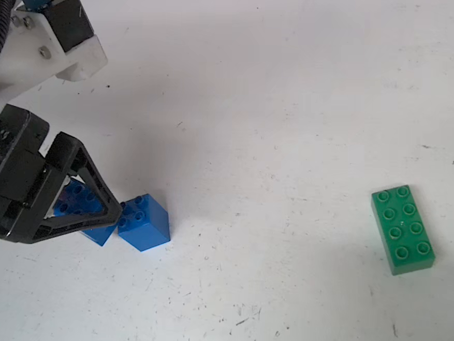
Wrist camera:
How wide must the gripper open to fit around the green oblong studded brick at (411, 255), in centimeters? About 3cm.
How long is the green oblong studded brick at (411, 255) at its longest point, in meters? About 0.07m.
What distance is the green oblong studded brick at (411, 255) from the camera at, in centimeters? About 27cm.
